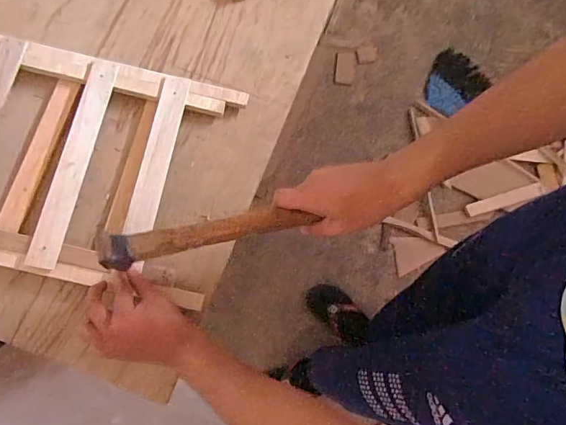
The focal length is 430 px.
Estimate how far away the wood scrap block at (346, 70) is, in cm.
151.7
